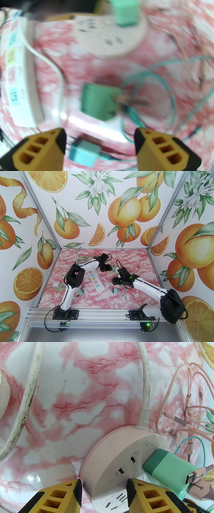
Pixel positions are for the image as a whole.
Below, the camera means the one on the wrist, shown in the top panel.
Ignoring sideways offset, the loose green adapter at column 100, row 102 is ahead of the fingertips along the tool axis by 1.4 inches.
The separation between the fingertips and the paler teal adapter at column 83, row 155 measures 3.3 inches.
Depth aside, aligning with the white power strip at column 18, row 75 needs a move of 6.0 inches left and 0.8 inches up.
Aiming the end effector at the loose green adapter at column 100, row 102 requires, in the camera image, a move up.
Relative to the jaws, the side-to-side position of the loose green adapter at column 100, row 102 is 0.1 inches left.
